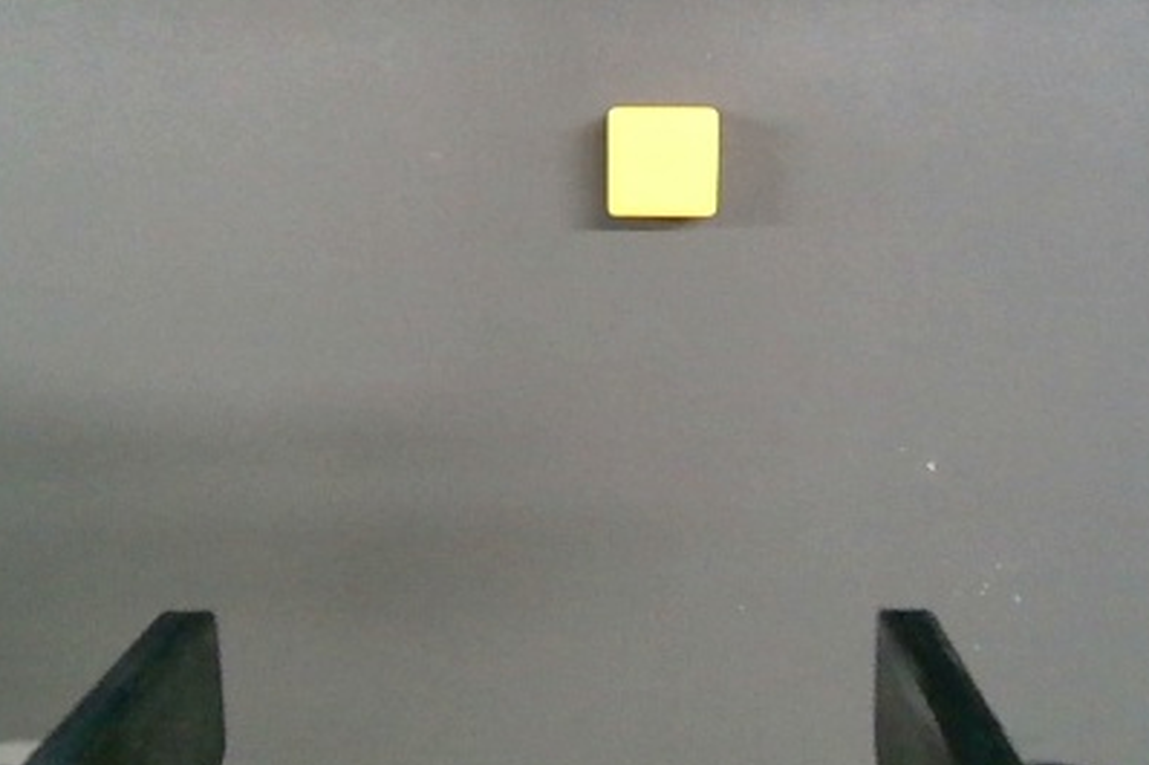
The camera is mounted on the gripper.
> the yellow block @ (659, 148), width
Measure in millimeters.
50 millimeters
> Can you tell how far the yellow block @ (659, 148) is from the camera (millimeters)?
513 millimeters
